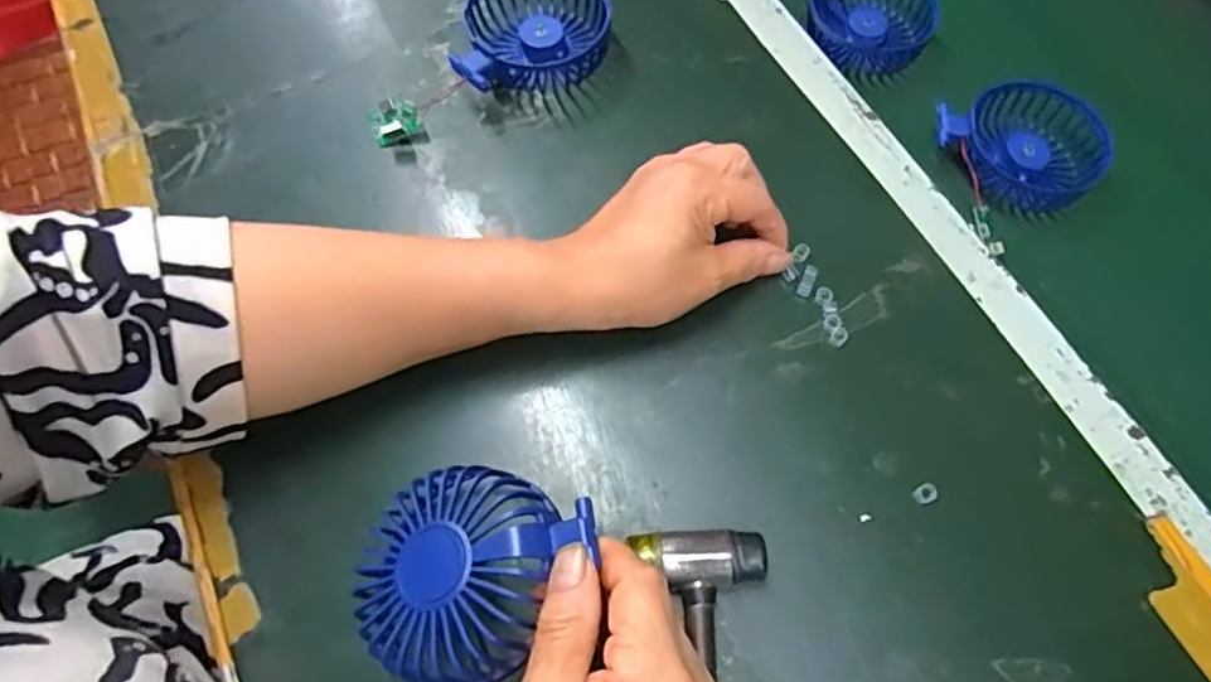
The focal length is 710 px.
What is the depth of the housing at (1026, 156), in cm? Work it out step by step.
Endpoints: (939, 145), (1113, 146)
Real span ≈ 11.3 cm
Span in pixels = sqrt((1113 - 939)^2 + (146 - 145)^2) = 174 px
Depth = focal length * real span / span in pixels = 710 * 11.3 / 174 = 46.1 cm
